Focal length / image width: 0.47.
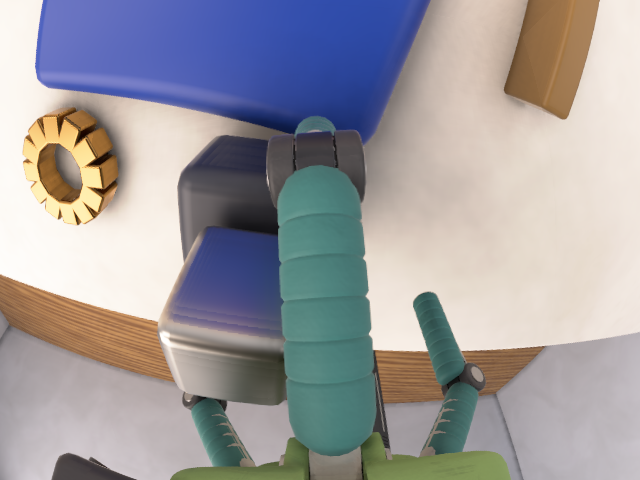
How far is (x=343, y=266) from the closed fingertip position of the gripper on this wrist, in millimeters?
91

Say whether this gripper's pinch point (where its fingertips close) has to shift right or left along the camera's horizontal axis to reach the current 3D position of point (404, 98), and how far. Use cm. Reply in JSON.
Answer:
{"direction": "right", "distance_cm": 3.9}

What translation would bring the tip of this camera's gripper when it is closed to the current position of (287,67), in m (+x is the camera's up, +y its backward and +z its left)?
(0.074, 0.035, 0.014)

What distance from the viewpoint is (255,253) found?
0.270 feet

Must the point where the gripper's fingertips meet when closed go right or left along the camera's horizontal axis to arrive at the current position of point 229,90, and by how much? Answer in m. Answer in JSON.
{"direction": "left", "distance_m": 0.037}

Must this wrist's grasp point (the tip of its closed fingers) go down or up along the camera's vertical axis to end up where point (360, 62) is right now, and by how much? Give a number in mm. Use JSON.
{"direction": "up", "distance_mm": 76}

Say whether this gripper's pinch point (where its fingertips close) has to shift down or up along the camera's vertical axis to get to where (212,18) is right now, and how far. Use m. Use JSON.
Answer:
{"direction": "up", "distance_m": 0.091}

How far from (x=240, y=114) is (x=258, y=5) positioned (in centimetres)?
4.4

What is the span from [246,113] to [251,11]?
0.133 ft

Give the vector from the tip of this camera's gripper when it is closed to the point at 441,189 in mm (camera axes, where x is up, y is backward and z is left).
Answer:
(39, -29, -67)

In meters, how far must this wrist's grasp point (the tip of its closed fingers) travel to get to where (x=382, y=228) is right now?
0.058

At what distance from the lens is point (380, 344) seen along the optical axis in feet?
0.810

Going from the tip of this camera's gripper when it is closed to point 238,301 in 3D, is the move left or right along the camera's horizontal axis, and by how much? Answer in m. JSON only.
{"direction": "left", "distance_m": 0.021}

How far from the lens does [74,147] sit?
0.118m

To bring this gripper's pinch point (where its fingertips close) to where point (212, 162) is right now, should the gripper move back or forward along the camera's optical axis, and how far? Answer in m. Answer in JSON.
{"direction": "back", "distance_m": 0.037}

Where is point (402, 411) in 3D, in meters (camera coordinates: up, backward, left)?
(-1.337, -2.017, -0.643)

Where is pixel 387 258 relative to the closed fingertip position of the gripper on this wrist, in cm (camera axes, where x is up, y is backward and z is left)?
(-0.1, -5.7, -4.1)

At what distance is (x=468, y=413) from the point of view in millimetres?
88

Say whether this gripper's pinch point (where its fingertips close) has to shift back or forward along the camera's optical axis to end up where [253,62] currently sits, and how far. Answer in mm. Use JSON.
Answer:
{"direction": "back", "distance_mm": 37}

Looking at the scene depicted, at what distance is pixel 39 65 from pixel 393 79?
16.5 cm
